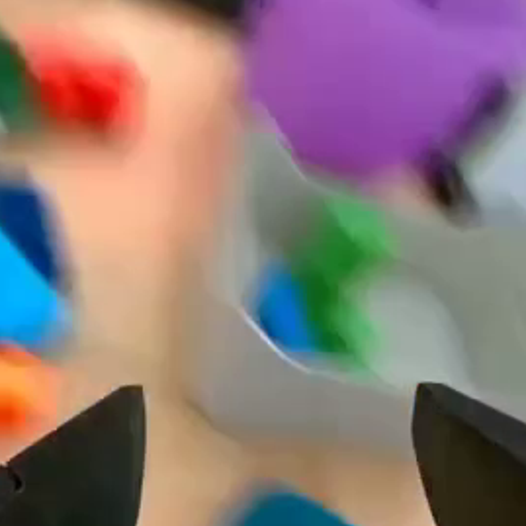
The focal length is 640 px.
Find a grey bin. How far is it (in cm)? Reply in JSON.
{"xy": [448, 337], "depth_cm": 39.1}
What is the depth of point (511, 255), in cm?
35.7
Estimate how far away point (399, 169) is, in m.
0.427
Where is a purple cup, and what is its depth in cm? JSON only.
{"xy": [399, 43], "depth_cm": 33.5}
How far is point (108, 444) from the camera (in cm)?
8.1
